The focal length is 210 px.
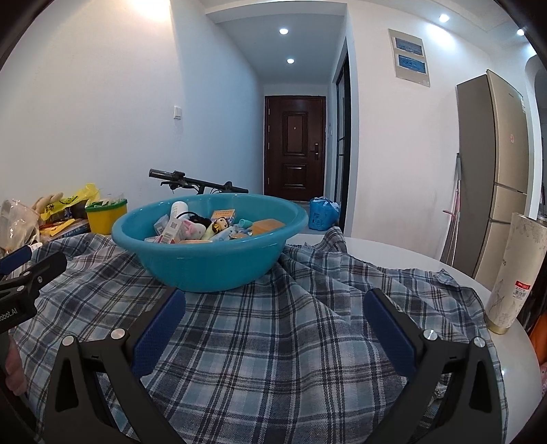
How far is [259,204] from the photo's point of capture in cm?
48.1

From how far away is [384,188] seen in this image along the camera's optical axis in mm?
1395

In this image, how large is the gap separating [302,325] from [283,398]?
0.083 metres

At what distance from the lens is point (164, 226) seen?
382mm

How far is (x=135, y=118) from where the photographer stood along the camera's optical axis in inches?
33.96

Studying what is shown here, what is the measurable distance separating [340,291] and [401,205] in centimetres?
147.6

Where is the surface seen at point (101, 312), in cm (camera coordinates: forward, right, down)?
(20.2, -24.2, 12.6)

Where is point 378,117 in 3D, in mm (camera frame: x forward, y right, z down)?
(1244, 747, -755)

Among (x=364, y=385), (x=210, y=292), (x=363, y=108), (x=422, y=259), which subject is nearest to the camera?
(x=364, y=385)

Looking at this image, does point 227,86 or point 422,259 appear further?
point 227,86

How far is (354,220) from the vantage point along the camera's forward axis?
4.945 ft

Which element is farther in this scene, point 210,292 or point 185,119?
point 185,119

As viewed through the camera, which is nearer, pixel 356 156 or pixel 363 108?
pixel 363 108

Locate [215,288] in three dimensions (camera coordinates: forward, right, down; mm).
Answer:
(271, -80, 91)

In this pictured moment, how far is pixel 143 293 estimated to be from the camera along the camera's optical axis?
0.871ft

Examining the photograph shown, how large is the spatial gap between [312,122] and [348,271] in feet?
13.155

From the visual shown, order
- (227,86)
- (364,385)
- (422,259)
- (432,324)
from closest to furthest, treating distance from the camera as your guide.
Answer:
(364,385) < (432,324) < (422,259) < (227,86)

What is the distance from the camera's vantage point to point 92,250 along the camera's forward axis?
0.371 m

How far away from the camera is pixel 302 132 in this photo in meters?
3.830

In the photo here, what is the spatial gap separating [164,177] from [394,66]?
5.633 ft

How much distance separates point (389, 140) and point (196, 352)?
5.278 feet

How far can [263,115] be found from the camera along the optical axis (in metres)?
3.790

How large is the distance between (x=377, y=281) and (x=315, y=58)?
10.568ft
